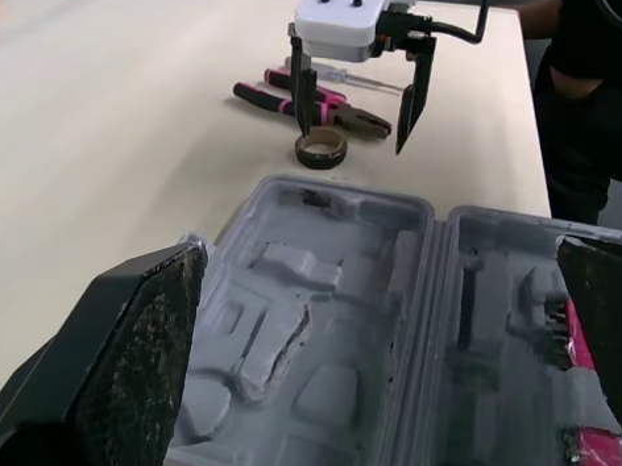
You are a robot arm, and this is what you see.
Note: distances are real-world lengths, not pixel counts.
measured distance the spot at (537,162) to the spot at (121,196) ... 30.3 centimeters
estimated depth of the spot at (121,196) ... 35.8 centimeters
the spot at (191,450) camera distance ... 22.1 centimeters
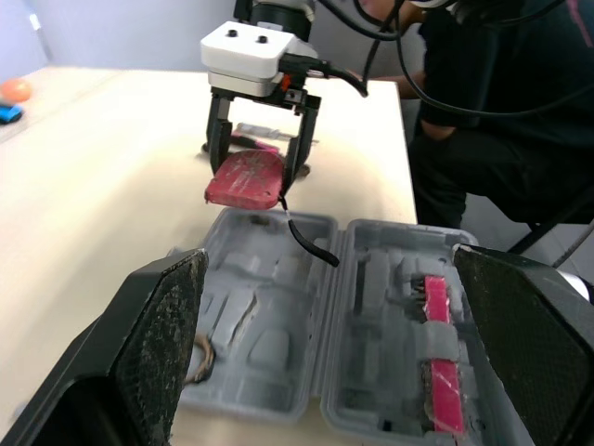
measured distance the spot at (563,290) to the spot at (269,98) ... 22.7 centimeters
estimated depth of the spot at (488,255) ... 8.7 centimeters
the spot at (538,229) camera distance ... 91.6 centimeters
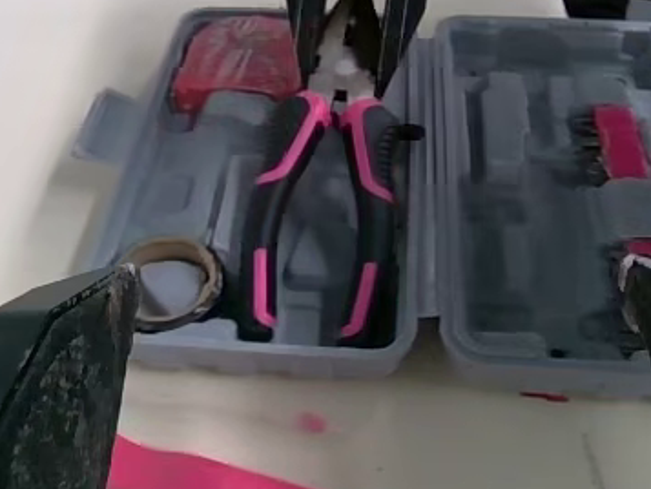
measured distance the spot at (177,115) to the spot at (296,415) ... 14.7 centimeters
estimated depth of the spot at (68,449) ... 7.5 centimeters
the spot at (177,115) camera distance ... 31.1 centimeters
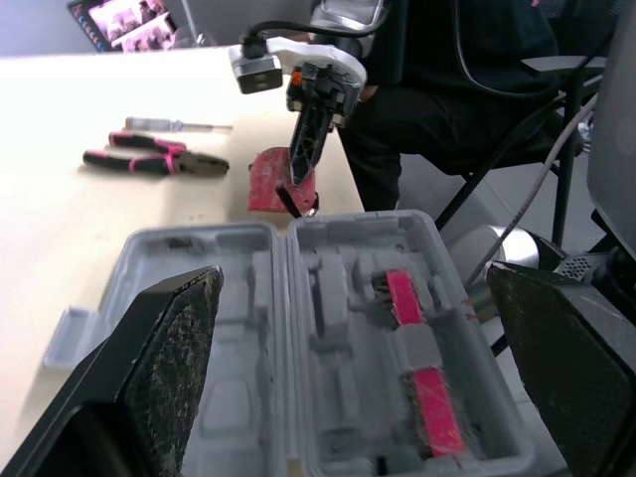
measured distance the spot at (252,223) to the spot at (76,319) ... 13.5 centimeters
estimated depth of the spot at (252,223) ... 30.8 centimeters
the spot at (277,431) camera distance ... 20.1 centimeters
